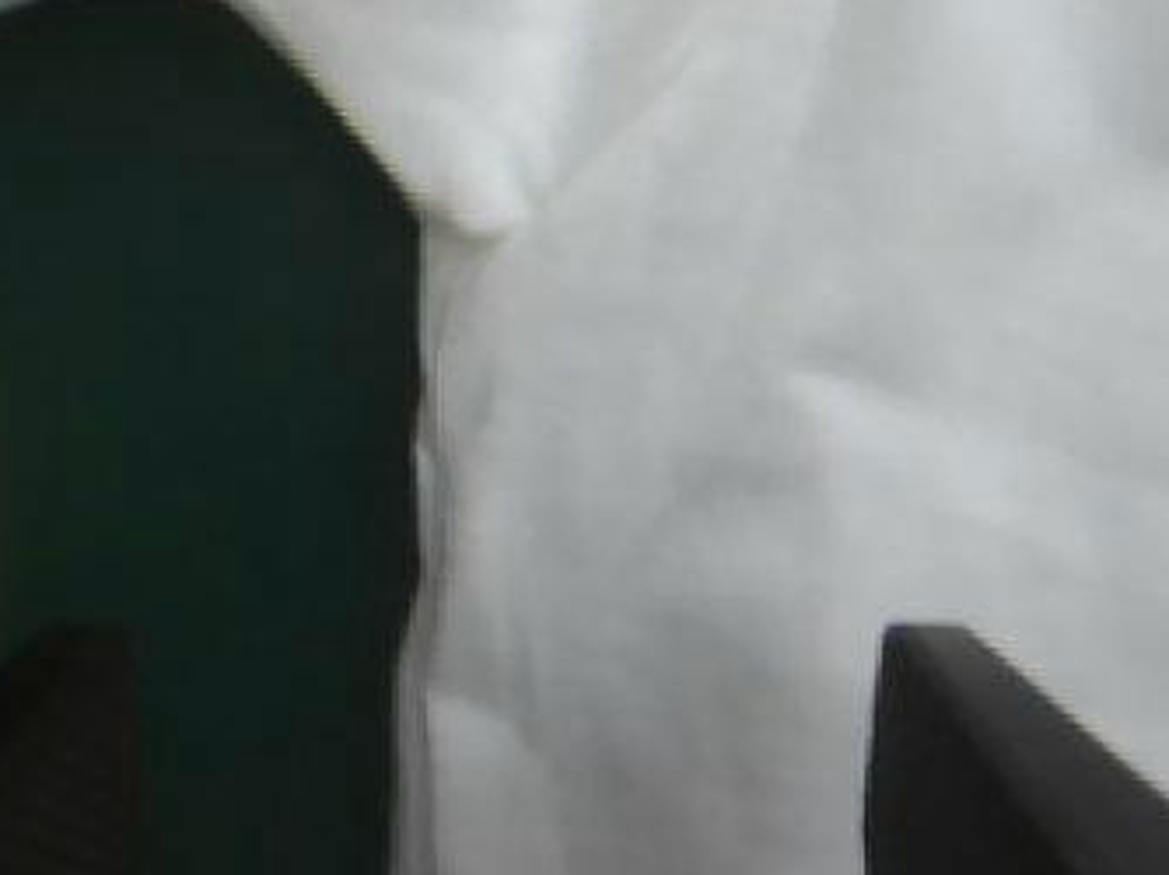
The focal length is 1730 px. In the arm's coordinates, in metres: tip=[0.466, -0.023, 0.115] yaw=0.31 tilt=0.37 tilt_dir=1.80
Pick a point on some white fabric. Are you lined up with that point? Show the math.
White fabric: at (978, 26)
Spot straight below the gripper: (510, 672)
Error right in the image ~ 0.041 m
Error up in the image ~ 0.053 m
Image right, in the arm's axes = (cos(yaw), sin(yaw)) = (cos(0.31), sin(0.31)) = (0.952, 0.305)
Image up, in the arm's axes = (-sin(yaw), cos(yaw)) = (-0.305, 0.952)
Move = error right * image right + error up * image up = 0.041 * (0.952, 0.305) + 0.053 * (-0.305, 0.952) = (0.023, 0.063) m
Goal = tip + move = (0.466, -0.023) + (0.023, 0.063) = (0.489, 0.040) m
Length of the move = sqrt(0.023**2 + 0.063**2) = 0.067 m
Lined up (within 0.02 m)? 0.067 >= 0.02, so no
